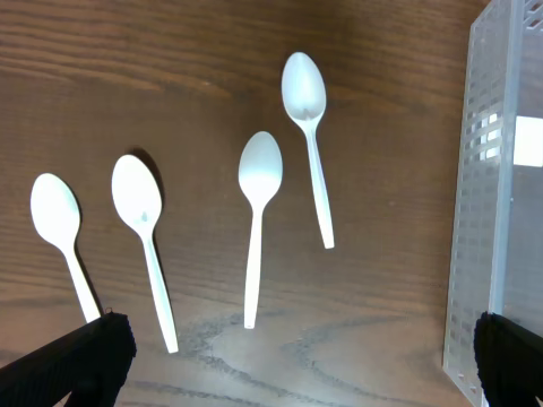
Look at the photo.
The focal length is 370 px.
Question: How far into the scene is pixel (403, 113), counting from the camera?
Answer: 32.3 centimetres

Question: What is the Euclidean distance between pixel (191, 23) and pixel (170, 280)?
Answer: 22.6 centimetres

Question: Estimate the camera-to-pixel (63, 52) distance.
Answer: 32.9 centimetres

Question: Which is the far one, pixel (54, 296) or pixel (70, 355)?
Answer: pixel (54, 296)

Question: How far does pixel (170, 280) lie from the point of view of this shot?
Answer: 32.0 centimetres

